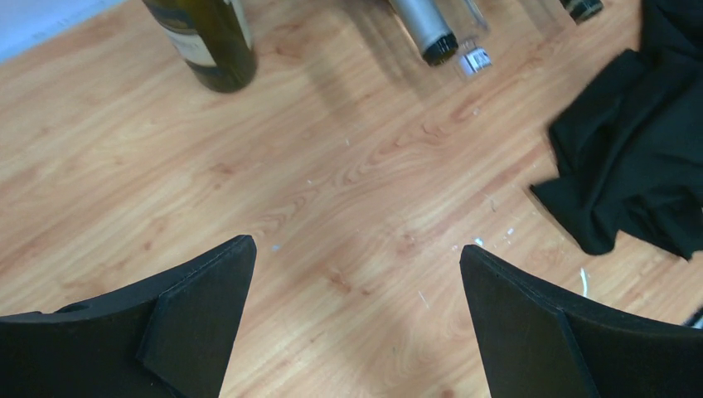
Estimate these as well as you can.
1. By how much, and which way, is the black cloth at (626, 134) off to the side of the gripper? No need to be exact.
Looks like 292 mm to the right.
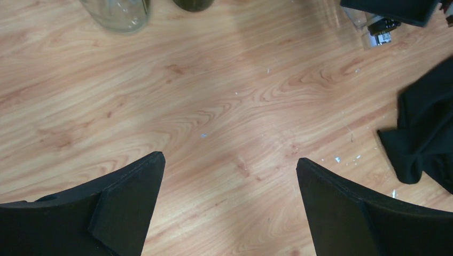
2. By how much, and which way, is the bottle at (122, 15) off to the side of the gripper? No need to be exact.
Looks like 159 mm to the left.
